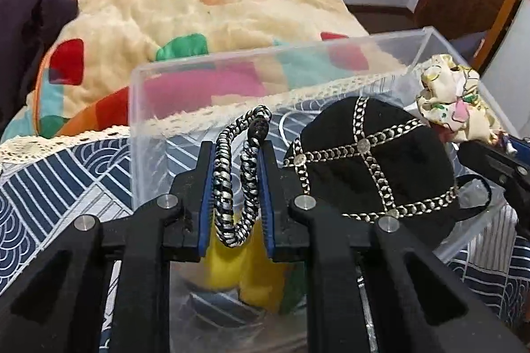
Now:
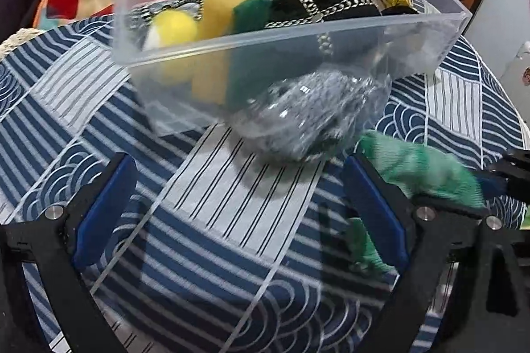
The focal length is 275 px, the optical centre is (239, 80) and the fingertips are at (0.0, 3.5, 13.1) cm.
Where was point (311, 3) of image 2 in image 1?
[389, 193]
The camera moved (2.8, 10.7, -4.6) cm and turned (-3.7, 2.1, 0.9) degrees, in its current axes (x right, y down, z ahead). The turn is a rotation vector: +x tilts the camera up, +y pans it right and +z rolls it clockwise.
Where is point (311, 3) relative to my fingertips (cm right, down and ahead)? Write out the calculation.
Same point in image 1: (389, 193)
Lens distortion: too large to triangulate
Estimated depth ≈ 18.0 cm
Right of the camera ≈ 5.0 cm
Down from the camera ≈ -5.3 cm
From the fingertips = (right, down, depth) - fingertips = (5.0, -5.3, 18.0) - (0.0, 3.5, 13.1) = (5.0, -8.8, 4.9) cm
Would closing now pinch that exact spot? no
